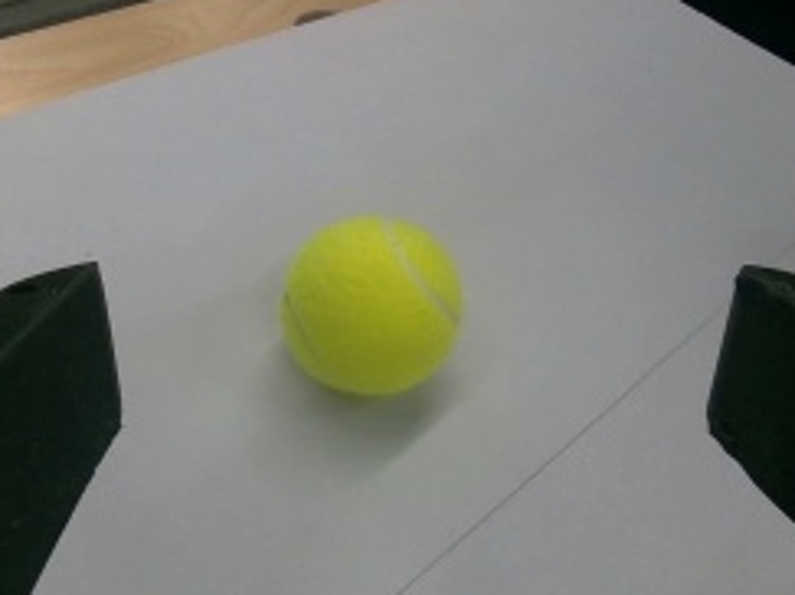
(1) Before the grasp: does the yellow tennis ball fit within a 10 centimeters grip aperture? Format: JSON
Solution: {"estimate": true}
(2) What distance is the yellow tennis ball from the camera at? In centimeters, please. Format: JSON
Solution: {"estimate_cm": 23.6}
